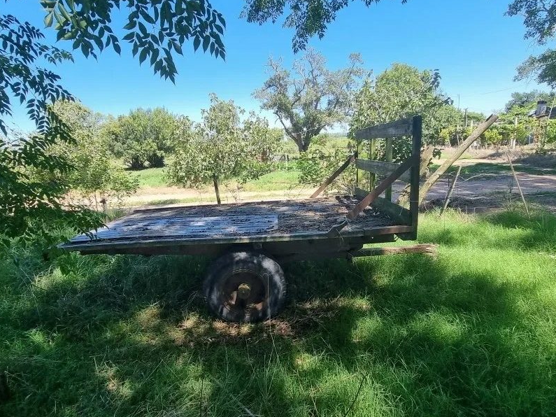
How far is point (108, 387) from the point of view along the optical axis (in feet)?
7.90

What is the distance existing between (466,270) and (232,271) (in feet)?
8.82

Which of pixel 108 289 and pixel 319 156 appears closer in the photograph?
pixel 108 289

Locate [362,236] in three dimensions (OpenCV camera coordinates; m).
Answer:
(0.81, 0.28, 3.16)

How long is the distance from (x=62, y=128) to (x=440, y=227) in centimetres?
542

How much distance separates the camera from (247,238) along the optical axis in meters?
3.01

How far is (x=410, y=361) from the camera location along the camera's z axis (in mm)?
2506

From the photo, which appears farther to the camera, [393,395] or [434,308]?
[434,308]

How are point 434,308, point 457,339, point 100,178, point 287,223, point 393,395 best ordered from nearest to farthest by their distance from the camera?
1. point 393,395
2. point 457,339
3. point 434,308
4. point 287,223
5. point 100,178

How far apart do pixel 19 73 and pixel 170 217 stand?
8.69ft

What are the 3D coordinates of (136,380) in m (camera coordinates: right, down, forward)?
(-1.09, 1.33, 2.47)

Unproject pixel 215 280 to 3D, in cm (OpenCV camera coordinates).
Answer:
(-61, 70, 311)

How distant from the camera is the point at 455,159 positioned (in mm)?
5593

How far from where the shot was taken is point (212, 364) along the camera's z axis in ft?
8.62

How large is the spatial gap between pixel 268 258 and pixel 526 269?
290 centimetres

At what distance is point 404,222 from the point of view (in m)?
3.16

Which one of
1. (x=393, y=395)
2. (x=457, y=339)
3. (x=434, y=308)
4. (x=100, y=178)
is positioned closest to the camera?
(x=393, y=395)

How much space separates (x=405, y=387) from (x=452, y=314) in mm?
1154

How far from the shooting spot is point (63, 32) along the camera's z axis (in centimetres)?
135

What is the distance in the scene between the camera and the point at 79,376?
2548mm

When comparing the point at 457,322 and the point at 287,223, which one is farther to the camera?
the point at 287,223

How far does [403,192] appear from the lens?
5780 millimetres

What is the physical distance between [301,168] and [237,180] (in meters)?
1.71
